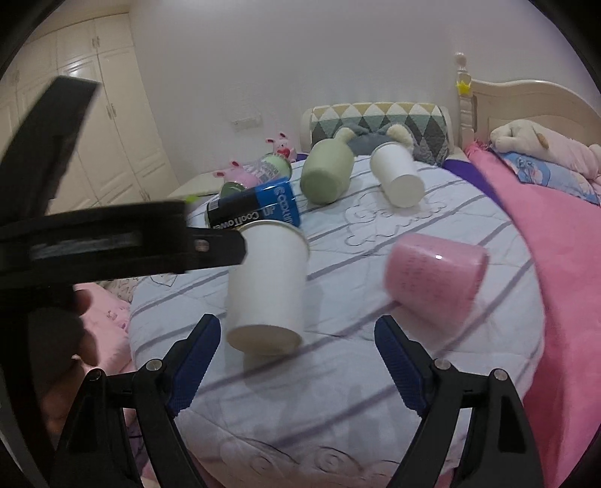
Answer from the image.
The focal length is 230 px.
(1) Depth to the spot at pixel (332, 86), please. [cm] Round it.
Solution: 97
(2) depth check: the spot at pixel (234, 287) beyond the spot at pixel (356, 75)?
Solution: No.
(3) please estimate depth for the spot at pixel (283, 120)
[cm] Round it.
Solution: 122
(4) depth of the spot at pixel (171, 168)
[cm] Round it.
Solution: 179
